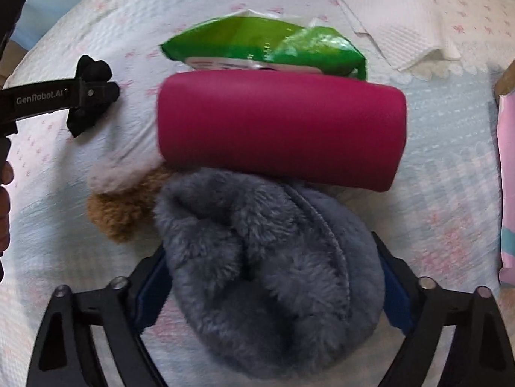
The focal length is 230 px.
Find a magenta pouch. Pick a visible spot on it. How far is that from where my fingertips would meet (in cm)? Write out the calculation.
Where the fingertips would meet: pixel (271, 233), depth ≈ 12.9 cm
Magenta pouch: pixel (282, 129), depth ≈ 7.3 cm
Forward = object depth - fingertip depth = 7.3 - 12.9 = -5.6 cm
Right of the fingertips ≈ 0.3 cm
Down from the fingertips ≈ -4.9 cm
Straight-line distance = sqrt(forward^2 + right^2 + down^2) = sqrt((-5.6)^2 + 0.3^2 + (-4.9)^2) = 7.4 cm
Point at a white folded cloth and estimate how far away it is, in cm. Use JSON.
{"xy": [394, 19], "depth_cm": 14.3}
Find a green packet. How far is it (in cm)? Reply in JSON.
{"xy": [266, 46], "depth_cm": 9.0}
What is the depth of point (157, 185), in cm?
10.1
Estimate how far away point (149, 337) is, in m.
0.108
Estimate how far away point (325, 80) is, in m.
0.072
